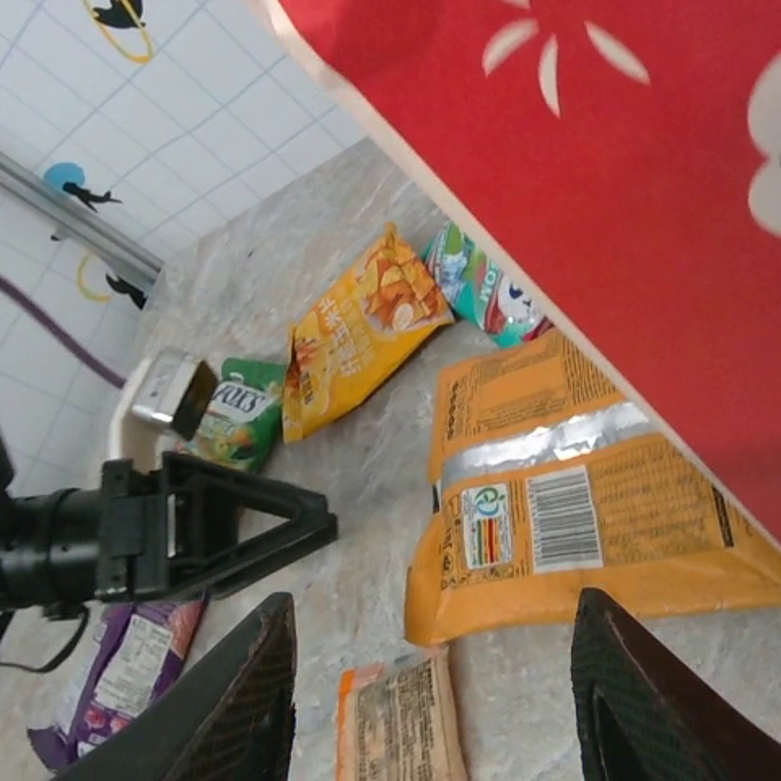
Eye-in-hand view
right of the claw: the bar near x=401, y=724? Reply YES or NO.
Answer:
NO.
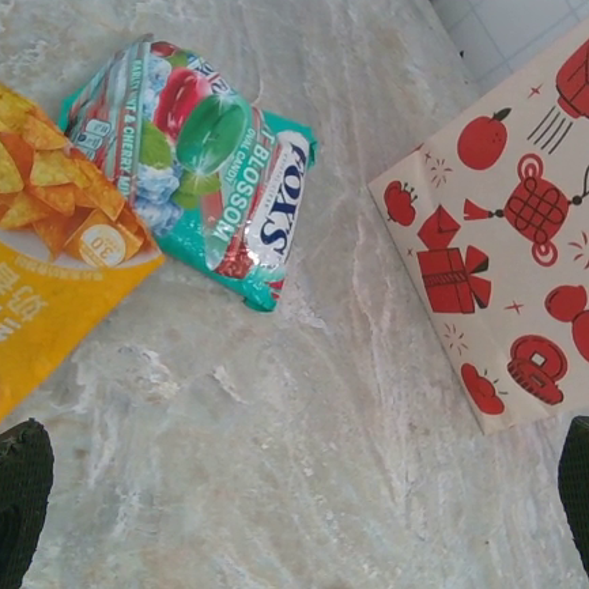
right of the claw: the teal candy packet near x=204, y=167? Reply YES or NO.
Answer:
NO.
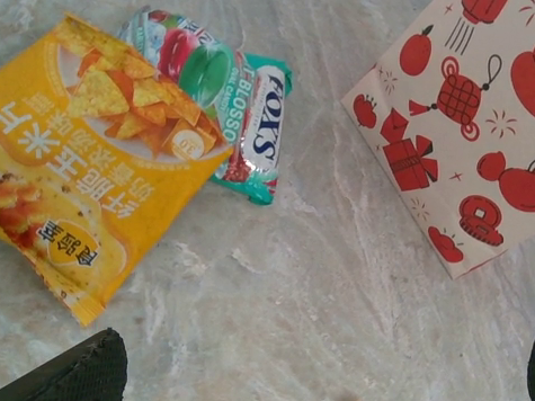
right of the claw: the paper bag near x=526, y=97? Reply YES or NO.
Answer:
YES.
